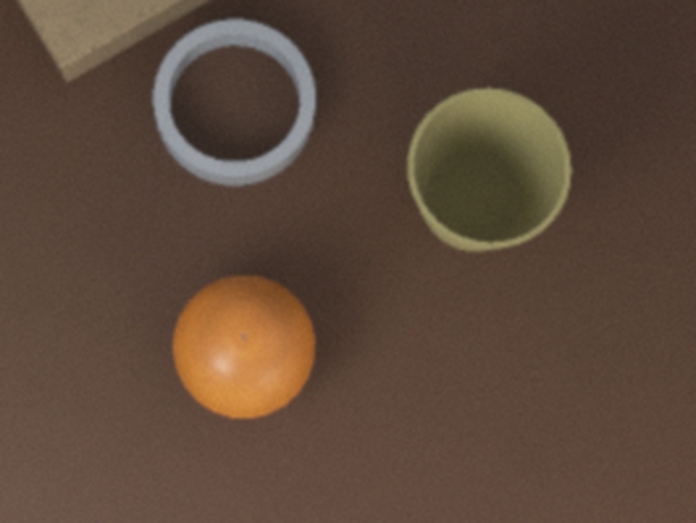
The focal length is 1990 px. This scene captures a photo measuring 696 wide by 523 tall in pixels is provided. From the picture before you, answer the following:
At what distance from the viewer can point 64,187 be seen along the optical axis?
114.1 cm

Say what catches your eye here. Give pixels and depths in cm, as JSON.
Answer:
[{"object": "cup", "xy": [489, 169], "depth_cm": 115.0}]

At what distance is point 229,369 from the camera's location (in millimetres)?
1059

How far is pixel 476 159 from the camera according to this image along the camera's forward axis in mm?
1151

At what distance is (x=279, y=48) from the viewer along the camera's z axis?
3.728 feet
